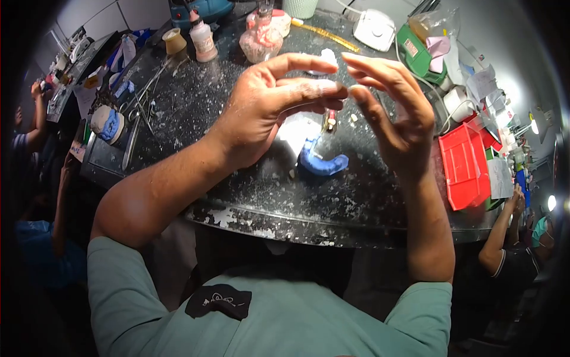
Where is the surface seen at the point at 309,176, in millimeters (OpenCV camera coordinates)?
(27, 3, 252)

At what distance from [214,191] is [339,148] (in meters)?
0.192

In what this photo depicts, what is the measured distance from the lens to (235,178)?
0.236 metres

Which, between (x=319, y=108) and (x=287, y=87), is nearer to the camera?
(x=287, y=87)

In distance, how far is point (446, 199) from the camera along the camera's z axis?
0.285 metres

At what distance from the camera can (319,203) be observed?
245mm

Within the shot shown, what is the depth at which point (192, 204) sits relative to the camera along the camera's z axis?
0.728 feet

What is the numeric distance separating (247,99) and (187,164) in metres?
0.083

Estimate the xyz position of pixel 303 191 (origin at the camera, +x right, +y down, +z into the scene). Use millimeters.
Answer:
(18, 23, 245)

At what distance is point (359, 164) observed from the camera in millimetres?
267

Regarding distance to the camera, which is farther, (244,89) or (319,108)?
(319,108)

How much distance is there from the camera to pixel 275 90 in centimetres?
14.1

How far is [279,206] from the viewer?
0.779 feet

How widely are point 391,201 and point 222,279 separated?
343 mm

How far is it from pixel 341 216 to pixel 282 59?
0.210 m

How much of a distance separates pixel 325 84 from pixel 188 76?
0.268 meters

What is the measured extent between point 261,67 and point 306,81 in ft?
0.158

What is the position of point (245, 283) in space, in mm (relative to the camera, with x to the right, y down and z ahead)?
(-87, 210, 302)

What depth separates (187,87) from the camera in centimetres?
25.9

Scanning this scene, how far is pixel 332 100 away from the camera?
16.8 cm
